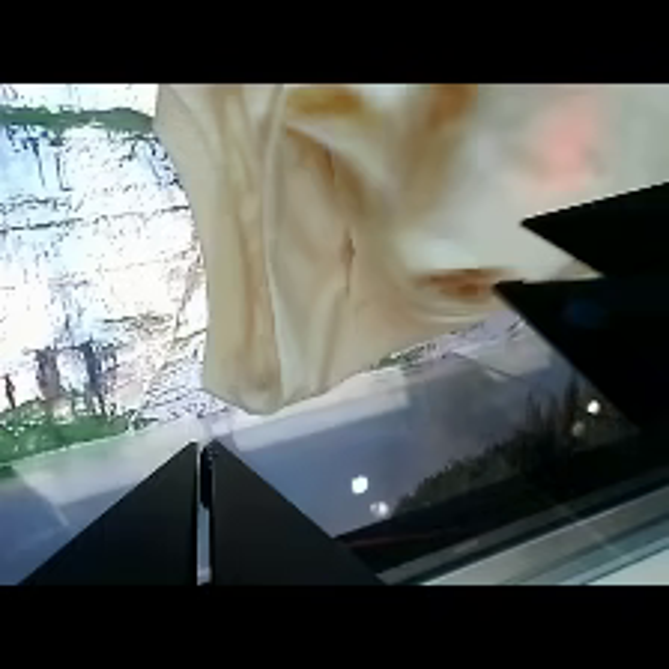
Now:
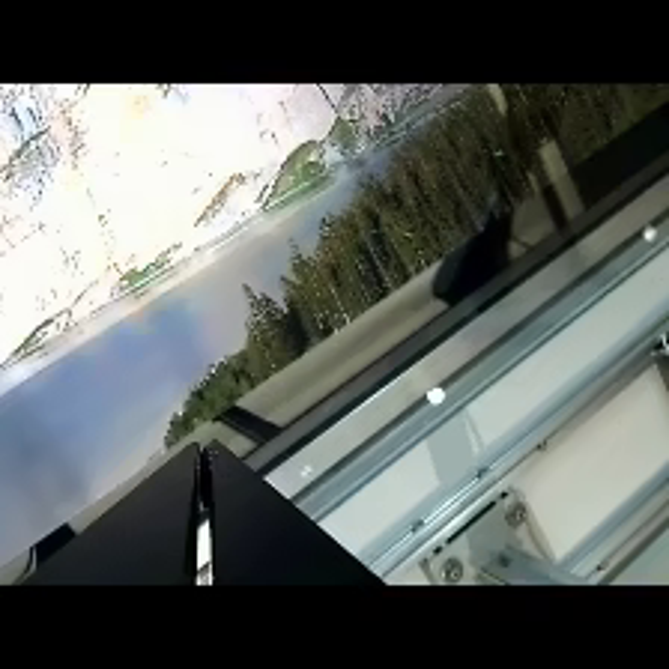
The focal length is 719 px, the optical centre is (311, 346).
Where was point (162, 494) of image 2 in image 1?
on the gripper
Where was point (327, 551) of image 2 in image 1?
on the gripper
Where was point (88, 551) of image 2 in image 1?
on the gripper
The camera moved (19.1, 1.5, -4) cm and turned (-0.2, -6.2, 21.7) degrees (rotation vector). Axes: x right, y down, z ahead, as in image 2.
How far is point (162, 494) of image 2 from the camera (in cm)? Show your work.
Match in image 1: it moves with the camera, so can't triangulate
Depth by eye ~ 12.9 cm
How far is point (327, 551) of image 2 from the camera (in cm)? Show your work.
Match in image 1: it moves with the camera, so can't triangulate
Depth by eye ~ 10.8 cm
